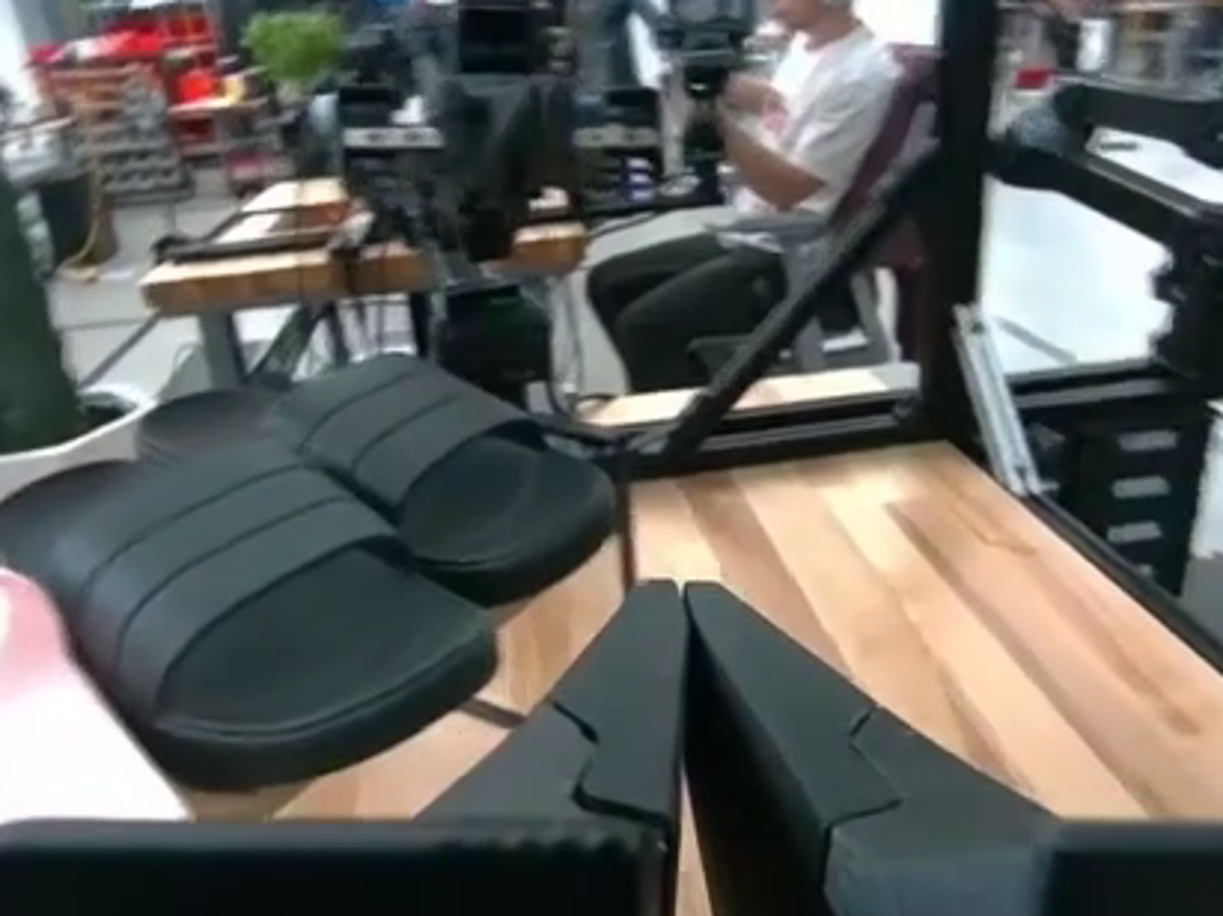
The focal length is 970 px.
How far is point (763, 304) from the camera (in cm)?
220.9
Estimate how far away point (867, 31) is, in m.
2.121
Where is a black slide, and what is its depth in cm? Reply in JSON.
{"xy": [275, 646], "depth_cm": 27.7}
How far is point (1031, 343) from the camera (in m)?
3.536
